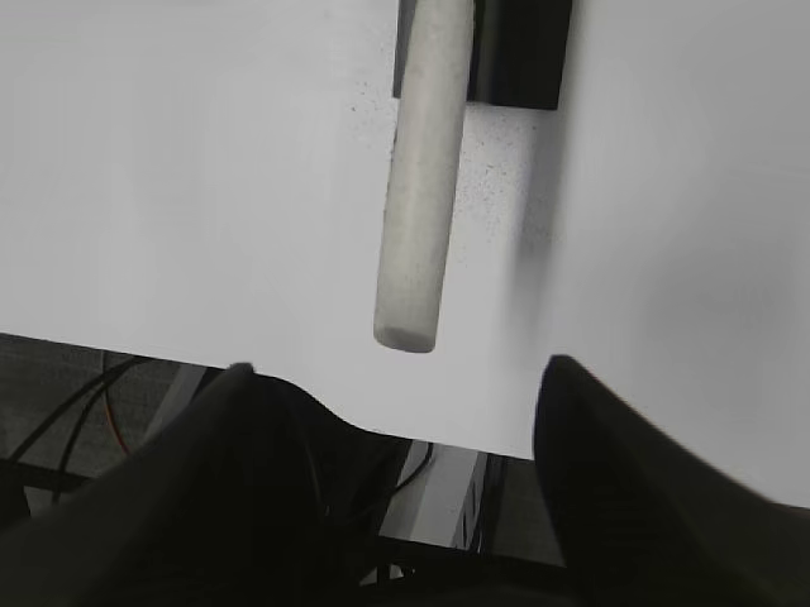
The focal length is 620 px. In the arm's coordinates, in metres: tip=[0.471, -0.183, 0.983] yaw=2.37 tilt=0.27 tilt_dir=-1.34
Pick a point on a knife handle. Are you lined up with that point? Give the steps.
Knife handle: pixel (418, 177)
Going straight down, the gripper lands at: (442, 318)
Error right in the image ~ -0.007 m
Error up in the image ~ 0.039 m
Image right, in the arm's axes = (cos(yaw), sin(yaw)) = (cos(2.37), sin(2.37)) = (-0.717, 0.697)
Image up, in the arm's axes = (-sin(yaw), cos(yaw)) = (-0.697, -0.717)
Move = error right * image right + error up * image up = -0.007 * (-0.717, 0.697) + 0.039 * (-0.697, -0.717) = (-0.022, -0.033) m
Goal = tip + move = (0.471, -0.183) + (-0.022, -0.033) = (0.449, -0.216) m
Distance to move = sqrt((-0.022)**2 + (-0.033)**2) = 0.040 m
Lined up (within 0.02 m)? 0.040 >= 0.02, so no
